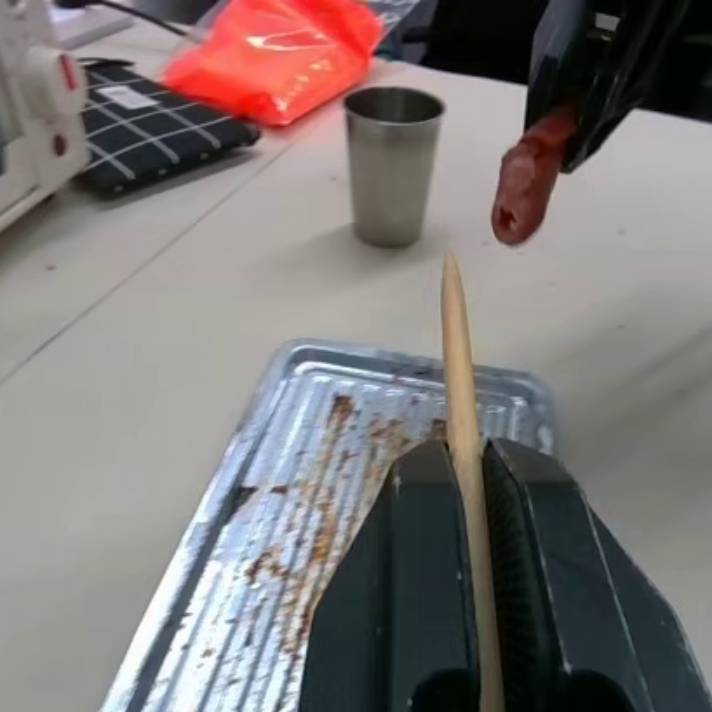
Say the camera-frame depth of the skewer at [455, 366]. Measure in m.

The skewer at [455, 366] sits about 0.116 m away.

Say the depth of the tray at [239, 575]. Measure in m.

The tray at [239, 575] sits about 0.249 m away.

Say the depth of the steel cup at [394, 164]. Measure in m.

The steel cup at [394, 164] sits about 0.413 m away.

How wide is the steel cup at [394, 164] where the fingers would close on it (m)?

roughly 0.052 m

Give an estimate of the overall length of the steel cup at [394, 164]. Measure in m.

Approximately 0.100 m.

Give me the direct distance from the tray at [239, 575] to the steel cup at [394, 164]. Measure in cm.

I'd say 27.2 cm.

